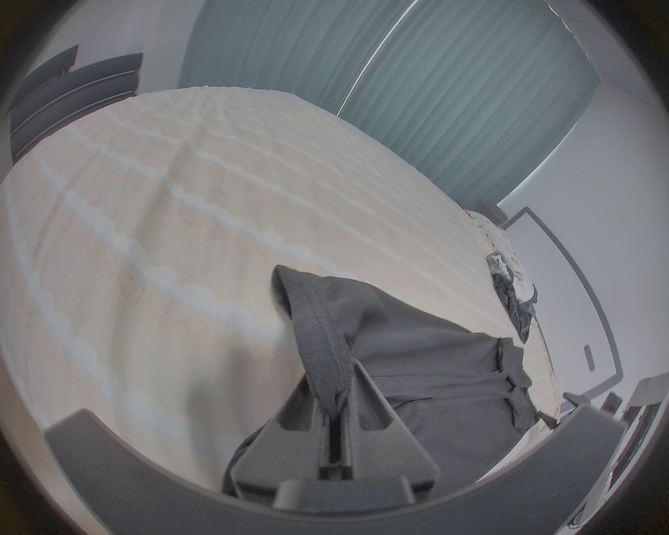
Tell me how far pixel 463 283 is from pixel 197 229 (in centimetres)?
44.8

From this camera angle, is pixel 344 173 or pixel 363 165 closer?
pixel 344 173

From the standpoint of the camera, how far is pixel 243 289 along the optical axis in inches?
4.66

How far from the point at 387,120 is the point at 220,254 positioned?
5.232ft

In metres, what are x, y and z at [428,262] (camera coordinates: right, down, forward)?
(0.164, -0.008, 0.293)

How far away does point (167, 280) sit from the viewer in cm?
9.2

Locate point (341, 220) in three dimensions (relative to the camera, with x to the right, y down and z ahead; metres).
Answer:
(0.009, -0.060, 0.228)

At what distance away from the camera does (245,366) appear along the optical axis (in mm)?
93

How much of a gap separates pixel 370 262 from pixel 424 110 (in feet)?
5.15

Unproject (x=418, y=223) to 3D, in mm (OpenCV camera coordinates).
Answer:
(191, -98, 379)

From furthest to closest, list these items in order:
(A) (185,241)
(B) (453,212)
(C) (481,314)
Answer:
(B) (453,212) > (C) (481,314) > (A) (185,241)

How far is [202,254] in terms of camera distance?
115 mm

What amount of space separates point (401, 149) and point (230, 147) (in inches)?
59.70

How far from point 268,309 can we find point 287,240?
71 millimetres

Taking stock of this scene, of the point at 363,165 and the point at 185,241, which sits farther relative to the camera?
the point at 363,165

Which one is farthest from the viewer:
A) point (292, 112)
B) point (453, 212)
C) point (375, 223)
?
point (453, 212)

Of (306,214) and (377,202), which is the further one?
(377,202)

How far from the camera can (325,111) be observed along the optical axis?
2.820 ft

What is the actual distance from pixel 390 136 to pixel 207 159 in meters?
1.52

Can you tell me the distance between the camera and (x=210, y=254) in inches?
4.67

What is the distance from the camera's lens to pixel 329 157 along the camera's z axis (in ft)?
1.15

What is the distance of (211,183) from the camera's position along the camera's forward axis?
15.2 centimetres

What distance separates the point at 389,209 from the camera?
0.33 metres
